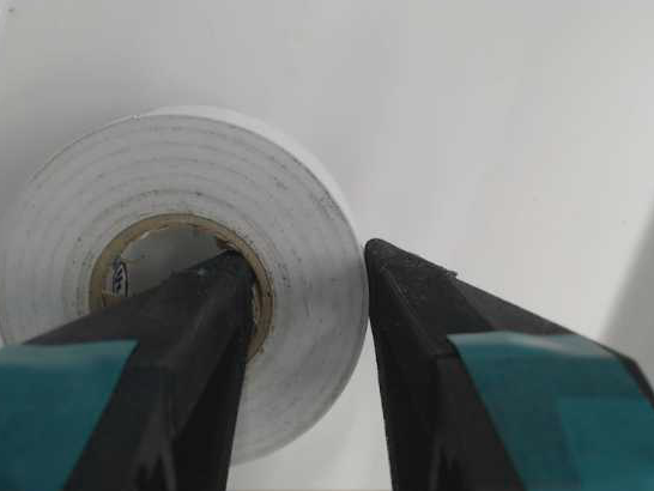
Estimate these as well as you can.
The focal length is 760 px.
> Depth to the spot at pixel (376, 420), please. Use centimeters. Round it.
The spot at pixel (376, 420) sits about 19 centimeters away.
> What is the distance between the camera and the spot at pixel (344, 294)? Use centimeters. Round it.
I'd say 14 centimeters.
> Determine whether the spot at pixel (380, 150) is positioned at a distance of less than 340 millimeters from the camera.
Yes.
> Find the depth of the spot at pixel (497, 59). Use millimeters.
I'd say 180 millimeters.
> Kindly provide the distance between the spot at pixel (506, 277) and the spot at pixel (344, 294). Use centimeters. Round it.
It's about 6 centimeters.
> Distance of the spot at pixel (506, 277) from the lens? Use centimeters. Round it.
About 19 centimeters.
